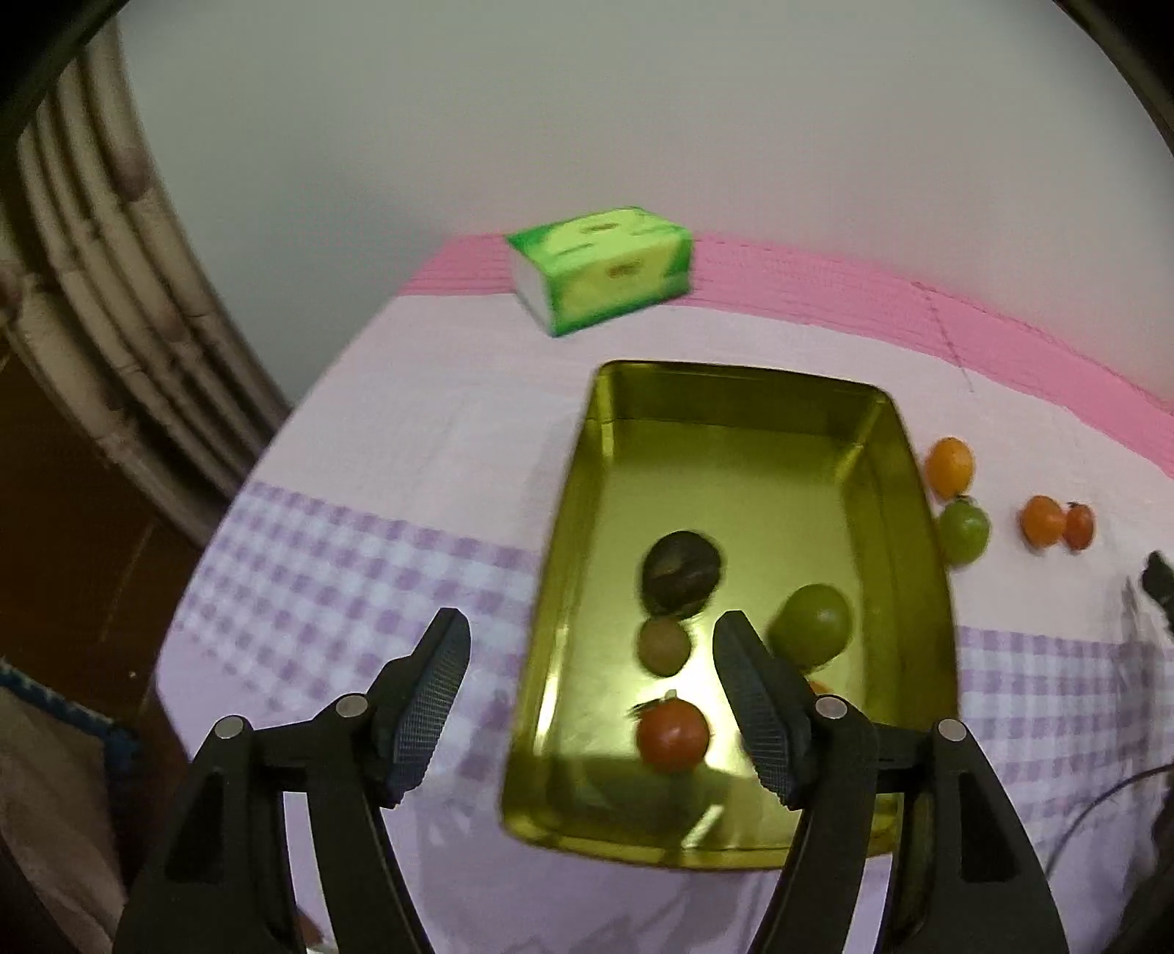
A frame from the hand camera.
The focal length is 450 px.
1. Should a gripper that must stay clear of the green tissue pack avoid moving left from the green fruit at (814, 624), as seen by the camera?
yes
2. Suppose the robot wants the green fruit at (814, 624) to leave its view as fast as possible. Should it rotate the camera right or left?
left
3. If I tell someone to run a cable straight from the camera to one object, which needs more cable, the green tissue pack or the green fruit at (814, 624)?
the green tissue pack
